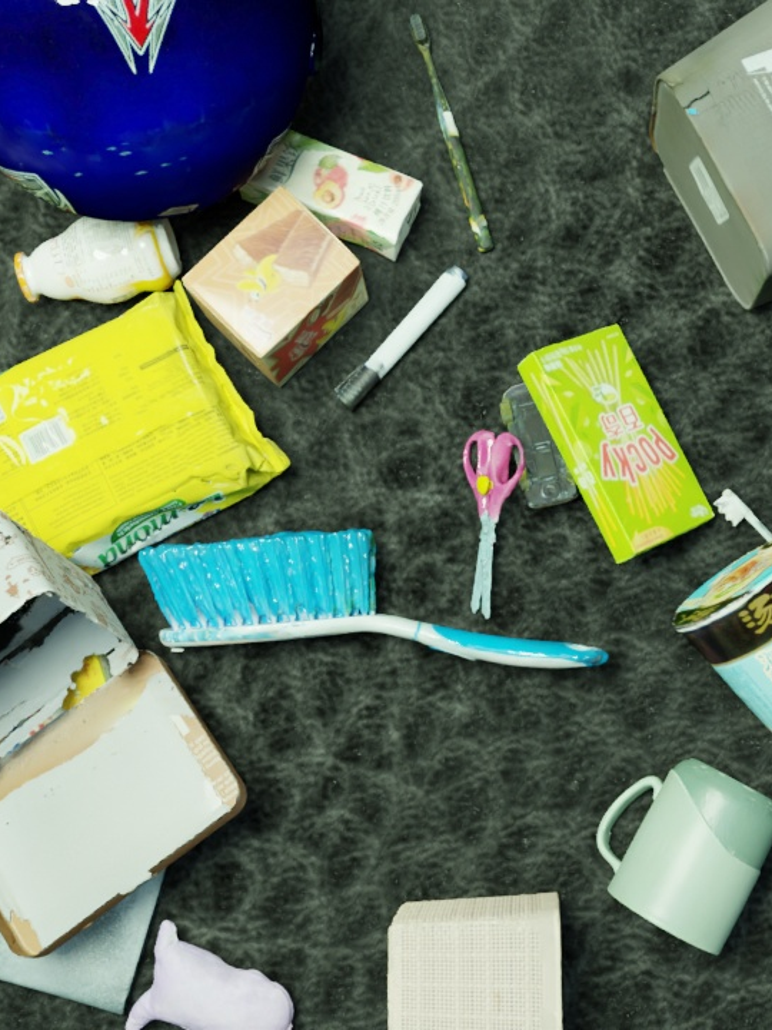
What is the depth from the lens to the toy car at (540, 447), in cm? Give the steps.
Edge pixels: (505, 391), (558, 505)
Physical size across the line of sight ≈ 8.9 cm
Size in pixels = √((558 - 505)² + (505 - 391)²) = 126 px
Focal length ≈ 1310 px
Depth = focal length × physical size / size in pixels = 1310 × 8.9 / 126 = 92.5 cm
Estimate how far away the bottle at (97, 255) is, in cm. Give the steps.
Edge pixels: (13, 259), (181, 264)
Physical size across the line of sight ≈ 11.9 cm
Size in pixels = √((181 - 13)² + (264 - 259)²) = 168 px
Depth = focal length × physical size / size in pixels = 1310 × 11.9 / 168 = 92.8 cm
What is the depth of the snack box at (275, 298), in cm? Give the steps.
Edge pixels: (333, 233), (227, 339)
Physical size across the line of sight ≈ 10.4 cm
Size in pixels = √((333 - 227)² + (339 - 233)²) = 150 px
Depth = focal length × physical size / size in pixels = 1310 × 10.4 / 150 = 90.8 cm
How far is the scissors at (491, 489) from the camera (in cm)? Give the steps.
Edge pixels: (488, 430), (488, 619)
Physical size across the line of sight ≈ 13.2 cm
Size in pixels = 619 - 430 = 189 px
Depth = focal length × physical size / size in pixels = 1310 × 13.2 / 189 = 91.5 cm
